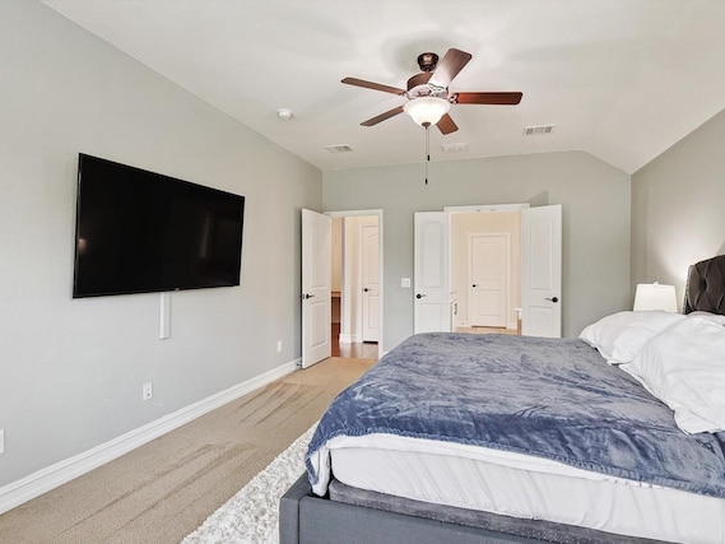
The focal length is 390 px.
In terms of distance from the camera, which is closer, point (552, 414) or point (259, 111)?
point (552, 414)

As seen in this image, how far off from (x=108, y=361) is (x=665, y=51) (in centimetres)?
411

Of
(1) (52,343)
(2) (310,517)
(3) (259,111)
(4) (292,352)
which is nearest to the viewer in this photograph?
(2) (310,517)

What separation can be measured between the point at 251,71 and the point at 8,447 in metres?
2.74

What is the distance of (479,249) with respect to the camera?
8225 mm

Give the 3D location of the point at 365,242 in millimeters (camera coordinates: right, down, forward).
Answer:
(53, -518, 6976)

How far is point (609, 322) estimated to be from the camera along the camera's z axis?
97.5 inches

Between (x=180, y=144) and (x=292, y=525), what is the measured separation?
114 inches

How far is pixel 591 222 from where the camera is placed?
455cm

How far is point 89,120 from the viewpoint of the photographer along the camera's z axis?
256 cm

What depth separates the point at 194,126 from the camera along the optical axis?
133 inches

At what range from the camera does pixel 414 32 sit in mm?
2418

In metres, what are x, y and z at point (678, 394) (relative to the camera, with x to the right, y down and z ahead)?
(1.15, 0.44, 1.38)

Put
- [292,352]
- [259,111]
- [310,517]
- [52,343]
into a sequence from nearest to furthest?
[310,517] → [52,343] → [259,111] → [292,352]

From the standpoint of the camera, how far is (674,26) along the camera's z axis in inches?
86.6

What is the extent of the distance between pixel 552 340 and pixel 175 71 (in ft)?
11.3

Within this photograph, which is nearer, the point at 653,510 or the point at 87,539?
the point at 653,510

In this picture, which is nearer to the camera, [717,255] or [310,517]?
[310,517]

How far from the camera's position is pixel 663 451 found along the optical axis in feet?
3.94

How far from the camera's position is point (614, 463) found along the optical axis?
1219mm

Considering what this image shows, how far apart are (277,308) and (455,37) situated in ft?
10.7

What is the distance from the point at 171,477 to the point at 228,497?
19.1 inches

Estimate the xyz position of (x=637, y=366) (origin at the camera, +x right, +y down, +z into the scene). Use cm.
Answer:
(130, 44, 181)
